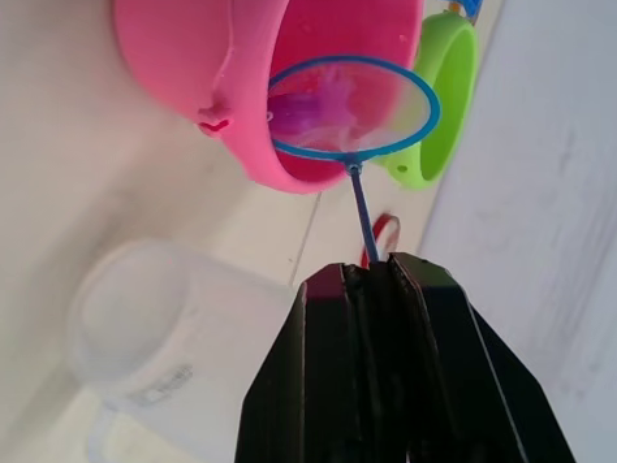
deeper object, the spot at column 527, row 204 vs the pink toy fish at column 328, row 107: The spot at column 527, row 204
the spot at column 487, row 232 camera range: 764 mm
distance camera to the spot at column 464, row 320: 67 mm
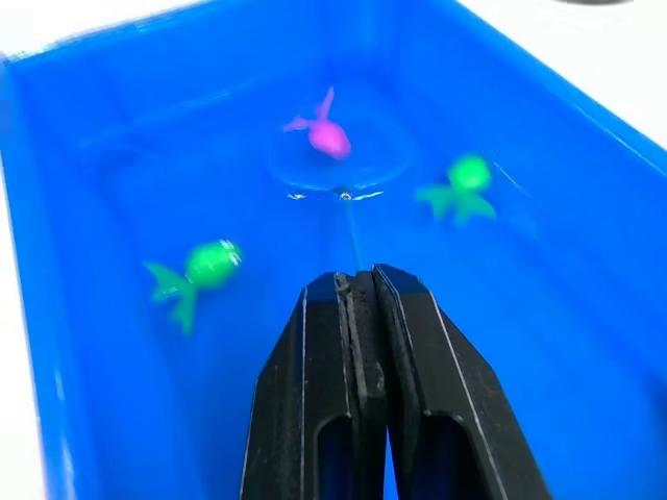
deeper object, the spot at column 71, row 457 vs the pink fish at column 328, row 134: The pink fish at column 328, row 134
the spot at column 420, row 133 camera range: 213 mm
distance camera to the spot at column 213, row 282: 168 mm
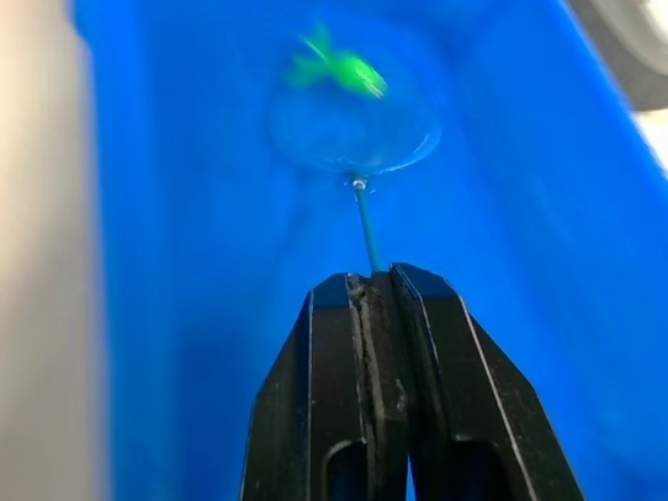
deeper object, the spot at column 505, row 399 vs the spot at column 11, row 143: The spot at column 11, row 143
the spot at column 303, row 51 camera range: 204 mm
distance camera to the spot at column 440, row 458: 57 mm
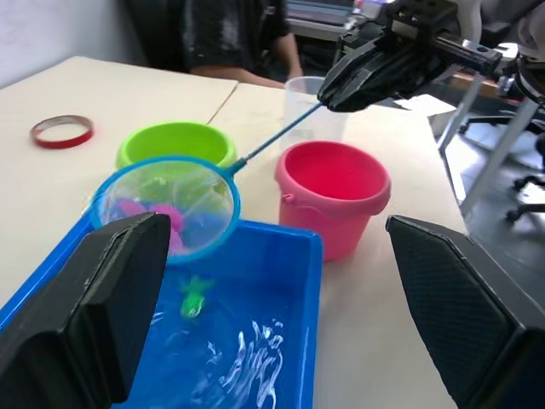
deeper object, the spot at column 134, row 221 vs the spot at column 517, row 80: The spot at column 517, row 80
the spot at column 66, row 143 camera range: 492 mm
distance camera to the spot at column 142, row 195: 192 mm
